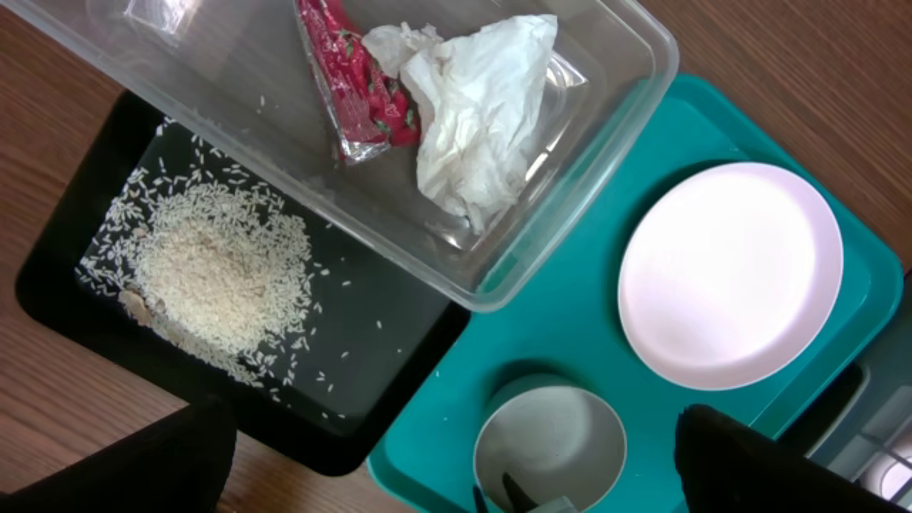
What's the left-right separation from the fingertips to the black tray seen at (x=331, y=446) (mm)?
106 left
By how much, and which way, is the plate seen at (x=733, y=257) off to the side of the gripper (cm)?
22.8 right
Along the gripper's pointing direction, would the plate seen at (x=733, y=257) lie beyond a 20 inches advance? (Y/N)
N
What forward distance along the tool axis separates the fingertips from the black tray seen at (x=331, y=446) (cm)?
20.6
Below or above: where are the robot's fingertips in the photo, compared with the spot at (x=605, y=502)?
above
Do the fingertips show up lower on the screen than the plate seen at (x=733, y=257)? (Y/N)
Y
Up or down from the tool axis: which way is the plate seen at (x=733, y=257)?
down
